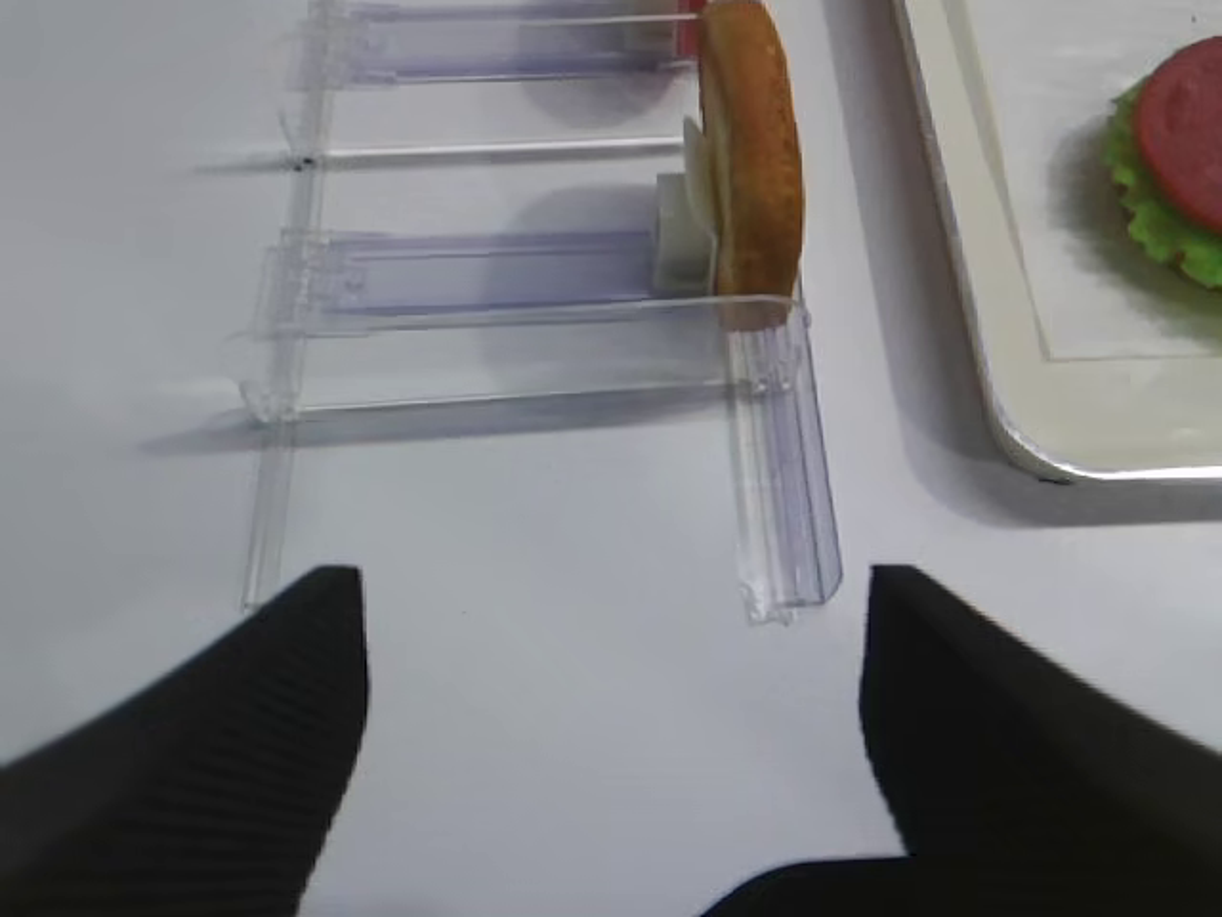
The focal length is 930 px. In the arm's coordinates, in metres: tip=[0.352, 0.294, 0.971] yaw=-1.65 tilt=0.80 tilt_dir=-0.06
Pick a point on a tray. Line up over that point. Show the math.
Tray: at (1096, 344)
Spot straight below the gripper: (626, 748)
Error right in the image ≈ 0.163 m
Error up in the image ≈ 0.129 m
Image right, in the arm's axes = (cos(yaw), sin(yaw)) = (cos(-1.65), sin(-1.65)) = (-0.079, -0.997)
Image up, in the arm's axes = (-sin(yaw), cos(yaw)) = (0.997, -0.079)
Move = error right · image right + error up · image up = 0.163 · (-0.079, -0.997) + 0.129 · (0.997, -0.079) = (0.116, -0.173) m
Goal = tip + move = (0.352, 0.294) + (0.116, -0.173) = (0.468, 0.121) m
Distance to move = √(0.116² + (-0.173)²) = 0.208 m
Already lined up (within 0.02 m)? 0.208 ≥ 0.02, so no
